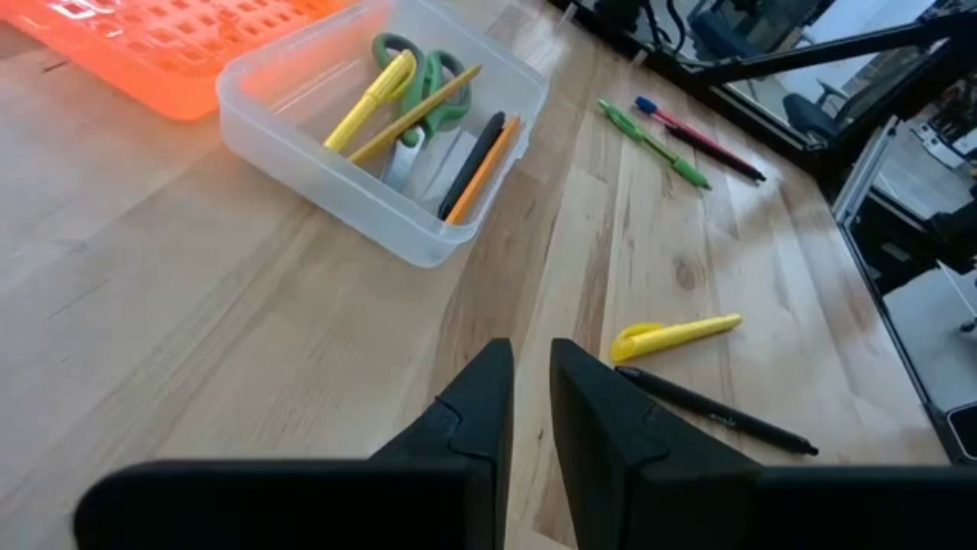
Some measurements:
Which half of the photo, left or right, would you crop off to get rid of the yellow marker seen at x=643, y=338?
(1) right (2) left
1
In a horizontally flipped, selfie-style version of this photo, is the yellow marker seen at x=643, y=338 on the right or left?
(1) right (2) left
2
Rotate the picture so its left edge becomes the top. Is the green-handled scissors seen at x=438, y=61 now below or above the black pen seen at x=724, y=414?
(1) below (2) above
2
Shove the green-handled scissors seen at x=438, y=61 toward the black pen seen at x=724, y=414: does it go left or right in this picture?
(1) left (2) right
2
